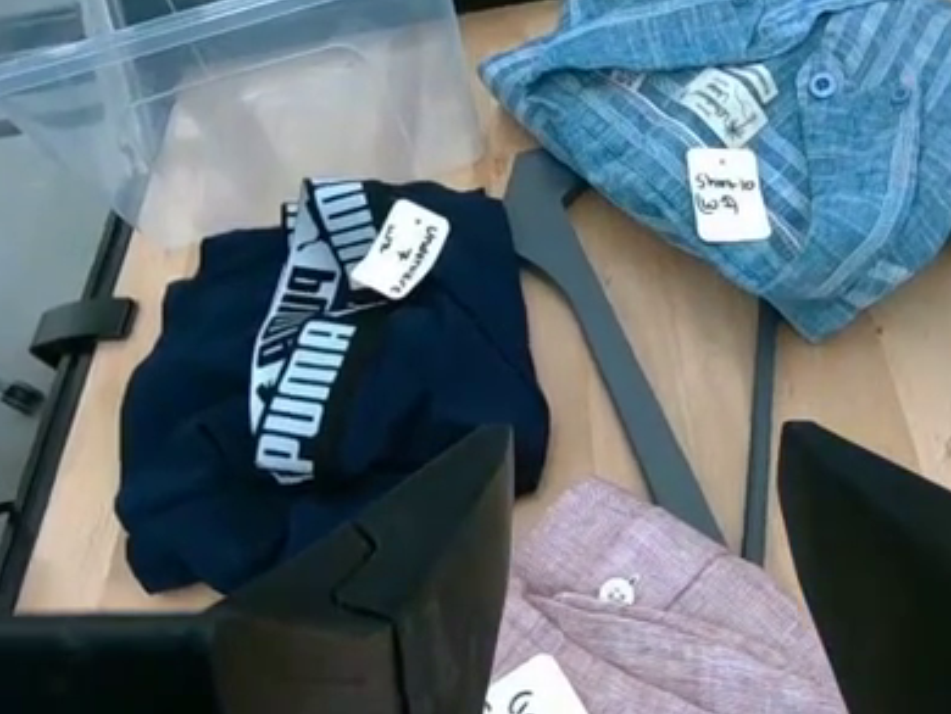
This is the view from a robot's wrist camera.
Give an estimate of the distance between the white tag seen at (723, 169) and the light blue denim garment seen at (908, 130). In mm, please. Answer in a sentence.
The 3D distance between the white tag seen at (723, 169) and the light blue denim garment seen at (908, 130) comes to 86 millimeters.
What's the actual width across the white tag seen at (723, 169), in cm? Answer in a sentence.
Measured across, the white tag seen at (723, 169) comes to 3.2 centimeters.
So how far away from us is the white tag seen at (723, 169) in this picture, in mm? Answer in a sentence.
The range from the camera to the white tag seen at (723, 169) is 377 millimeters.
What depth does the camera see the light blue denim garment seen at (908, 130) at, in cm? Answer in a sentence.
The light blue denim garment seen at (908, 130) sits 36.4 centimeters from the camera.
